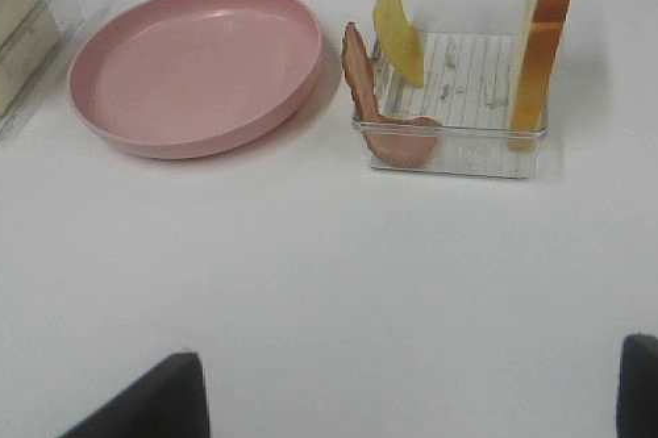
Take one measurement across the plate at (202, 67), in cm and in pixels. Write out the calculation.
True size: about 19.9 cm
Opposite edges: (71, 103), (320, 41)
Size in the image = sqrt((320 - 71)^2 + (103 - 41)^2) = 257 px
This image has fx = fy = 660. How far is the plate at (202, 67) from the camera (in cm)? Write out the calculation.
Distance = focal length * true size / size in the image = 660 * 19.9 / 257 = 51.1 cm
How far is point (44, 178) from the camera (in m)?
0.502
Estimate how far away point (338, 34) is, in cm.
59.6
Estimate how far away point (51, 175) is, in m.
0.504
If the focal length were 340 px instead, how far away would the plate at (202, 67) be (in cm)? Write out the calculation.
Distance = focal length * true size / size in the image = 340 * 19.9 / 257 = 26.3 cm
